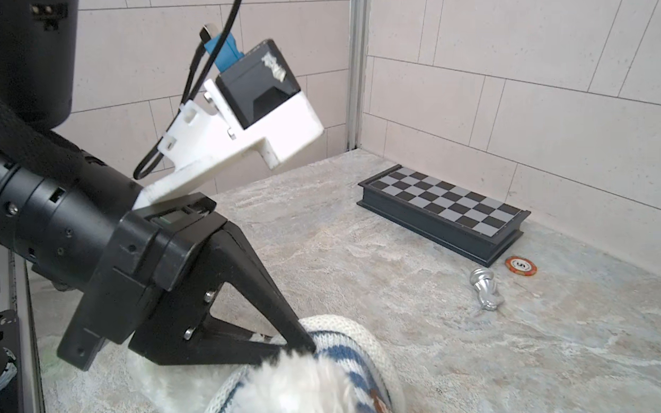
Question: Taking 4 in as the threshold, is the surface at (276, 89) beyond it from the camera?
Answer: yes

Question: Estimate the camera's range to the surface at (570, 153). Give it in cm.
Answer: 60.2 cm

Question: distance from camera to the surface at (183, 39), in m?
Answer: 0.640 m

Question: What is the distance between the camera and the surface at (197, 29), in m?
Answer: 0.650 m

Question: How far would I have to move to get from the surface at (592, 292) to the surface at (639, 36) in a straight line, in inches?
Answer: 12.4 in

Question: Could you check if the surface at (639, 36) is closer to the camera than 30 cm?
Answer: no

